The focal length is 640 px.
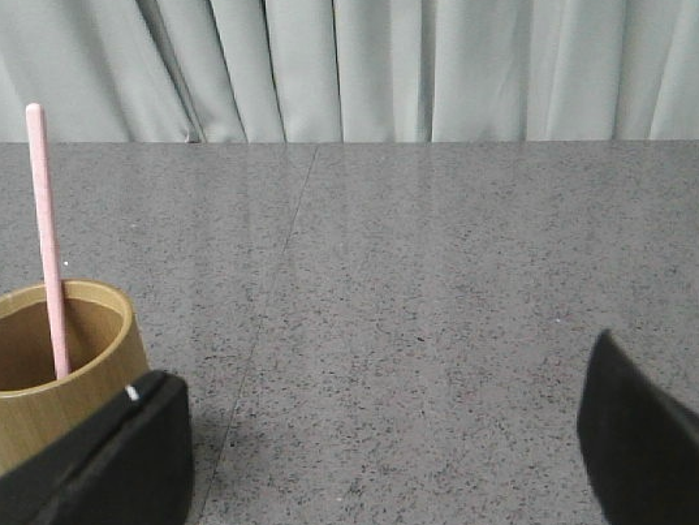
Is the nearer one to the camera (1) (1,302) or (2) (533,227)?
(1) (1,302)

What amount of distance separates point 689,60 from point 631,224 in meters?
0.230

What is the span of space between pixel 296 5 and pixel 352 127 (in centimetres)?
15.3

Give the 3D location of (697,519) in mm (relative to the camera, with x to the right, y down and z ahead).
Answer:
(42, 31, 77)

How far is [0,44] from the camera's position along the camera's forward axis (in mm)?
747

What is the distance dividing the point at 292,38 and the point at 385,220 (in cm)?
25.0

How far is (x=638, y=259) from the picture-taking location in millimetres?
549

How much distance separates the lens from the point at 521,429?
0.404m

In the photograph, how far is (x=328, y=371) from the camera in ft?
1.488

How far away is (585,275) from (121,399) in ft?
1.605

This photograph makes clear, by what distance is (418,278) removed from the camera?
54.1 centimetres

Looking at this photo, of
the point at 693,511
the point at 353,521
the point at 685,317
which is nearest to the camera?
the point at 693,511

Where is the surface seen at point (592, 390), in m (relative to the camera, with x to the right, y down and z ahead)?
(0.041, 0.021, 0.107)

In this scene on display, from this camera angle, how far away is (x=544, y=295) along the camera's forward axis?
51.4 centimetres

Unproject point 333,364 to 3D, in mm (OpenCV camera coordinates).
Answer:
(-11, 72, 461)

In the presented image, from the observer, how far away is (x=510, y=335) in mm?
476

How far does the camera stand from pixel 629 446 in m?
0.095

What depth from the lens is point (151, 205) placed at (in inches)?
26.27

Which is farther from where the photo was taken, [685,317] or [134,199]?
[134,199]

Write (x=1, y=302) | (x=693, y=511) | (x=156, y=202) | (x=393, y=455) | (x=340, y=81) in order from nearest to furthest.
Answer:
(x=693, y=511) < (x=1, y=302) < (x=393, y=455) < (x=156, y=202) < (x=340, y=81)

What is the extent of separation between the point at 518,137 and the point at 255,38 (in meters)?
0.330

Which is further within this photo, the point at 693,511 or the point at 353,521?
the point at 353,521

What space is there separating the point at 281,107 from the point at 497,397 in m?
0.477
